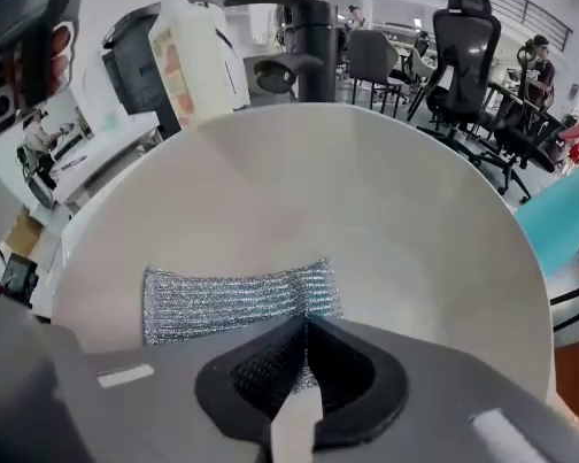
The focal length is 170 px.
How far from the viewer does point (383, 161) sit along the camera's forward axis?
0.441 ft

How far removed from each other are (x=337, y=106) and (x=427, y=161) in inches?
3.64

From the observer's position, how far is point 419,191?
132 millimetres

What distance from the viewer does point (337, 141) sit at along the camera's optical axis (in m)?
0.13

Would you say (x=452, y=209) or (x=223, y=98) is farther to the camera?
(x=223, y=98)

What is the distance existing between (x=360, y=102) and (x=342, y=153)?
256.1 centimetres

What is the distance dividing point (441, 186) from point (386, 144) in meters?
0.07

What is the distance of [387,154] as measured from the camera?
0.425 ft

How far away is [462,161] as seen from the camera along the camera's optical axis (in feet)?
0.33

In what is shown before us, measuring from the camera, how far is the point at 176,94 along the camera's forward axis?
0.21 metres

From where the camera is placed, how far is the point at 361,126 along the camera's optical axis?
0.12 metres

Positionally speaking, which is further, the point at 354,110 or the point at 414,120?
the point at 414,120

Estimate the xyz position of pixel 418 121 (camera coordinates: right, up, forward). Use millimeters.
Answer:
(1467, 1290, 1470)

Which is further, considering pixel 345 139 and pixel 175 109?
pixel 175 109

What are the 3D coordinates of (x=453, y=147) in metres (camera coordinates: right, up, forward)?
(1.206, 0.633, 0.884)

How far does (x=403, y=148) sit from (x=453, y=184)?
0.06 meters

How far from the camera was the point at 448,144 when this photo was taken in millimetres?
912
